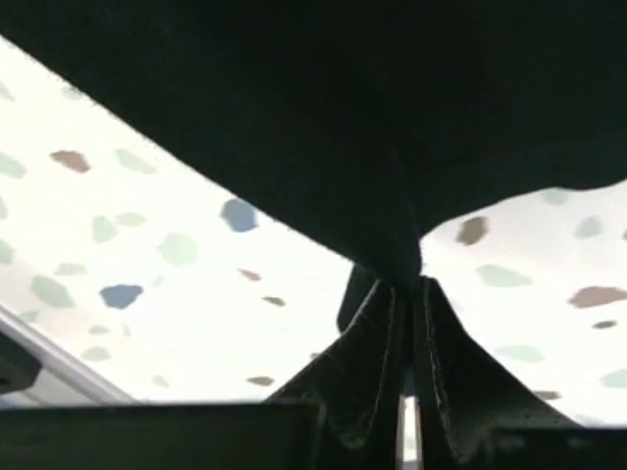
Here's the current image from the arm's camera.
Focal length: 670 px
Q: How far does the camera sit from point (557,139)?
1: 6.6 inches
2: 0.8 inches
3: 1.6 inches
4: 3.3 inches
A: 1
Q: Distance to point (269,238) exceeds distance to point (267,65) by how much?
1: 6.3 inches
2: 2.9 inches
A: 2
Q: How far is the table at (11,221) away from point (267,65)?
1: 5.2 inches
2: 15.7 inches
3: 9.0 inches
A: 1
Q: How far back from the lens is the table at (11,221)?
1: 5.6 inches
2: 16.9 inches
3: 29.5 inches
4: 9.7 inches
A: 4
Q: Quick one: depth of point (118,228)?
1: 9.4 inches
2: 4.5 inches
3: 19.9 inches
4: 42.0 inches
A: 1
Q: Please compare point (2,74) and point (320,7) and say which is nearer to the camera.
1: point (2,74)
2: point (320,7)
A: 2
Q: What distance is point (386,141) from the camera at?
1: 4.4 inches
2: 10.7 inches
3: 6.9 inches
4: 2.9 inches
A: 3
Q: Measure point (118,228) to point (557,139), straight line.
1: 3.9 inches
2: 5.9 inches
A: 2
